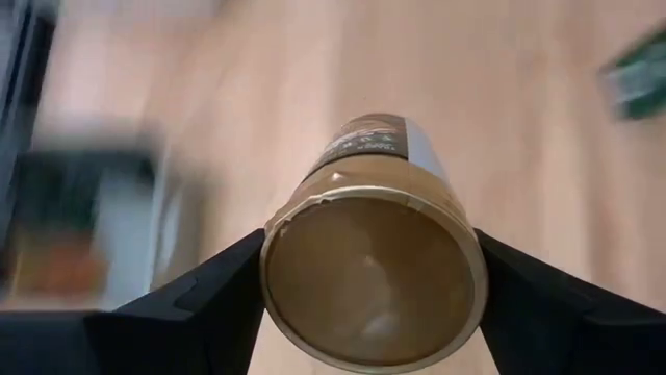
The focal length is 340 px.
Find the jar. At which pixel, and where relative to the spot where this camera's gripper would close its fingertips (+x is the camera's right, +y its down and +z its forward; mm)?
(372,245), offset (-1, -5, -21)

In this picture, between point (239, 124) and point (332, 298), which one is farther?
point (239, 124)

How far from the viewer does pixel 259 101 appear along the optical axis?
0.33m

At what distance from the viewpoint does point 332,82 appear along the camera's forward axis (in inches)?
12.97

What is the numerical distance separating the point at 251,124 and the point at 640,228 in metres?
0.37

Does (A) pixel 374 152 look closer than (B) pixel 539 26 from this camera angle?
Yes

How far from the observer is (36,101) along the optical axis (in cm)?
33.7

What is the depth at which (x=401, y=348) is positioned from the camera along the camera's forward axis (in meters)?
0.09

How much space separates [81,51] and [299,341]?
0.40 metres

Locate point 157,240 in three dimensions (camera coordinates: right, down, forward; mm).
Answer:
(-125, 34, 234)

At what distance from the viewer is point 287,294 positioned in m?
0.09

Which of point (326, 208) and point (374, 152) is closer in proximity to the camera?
point (326, 208)

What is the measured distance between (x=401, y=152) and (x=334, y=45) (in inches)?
10.28

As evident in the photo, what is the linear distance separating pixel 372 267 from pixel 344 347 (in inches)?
1.02

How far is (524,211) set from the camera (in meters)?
0.30

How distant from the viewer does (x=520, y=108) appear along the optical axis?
31.8 centimetres

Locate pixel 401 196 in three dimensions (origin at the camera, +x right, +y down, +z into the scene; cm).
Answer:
(1.6, 0.1, 8.1)

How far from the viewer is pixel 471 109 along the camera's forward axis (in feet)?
1.05
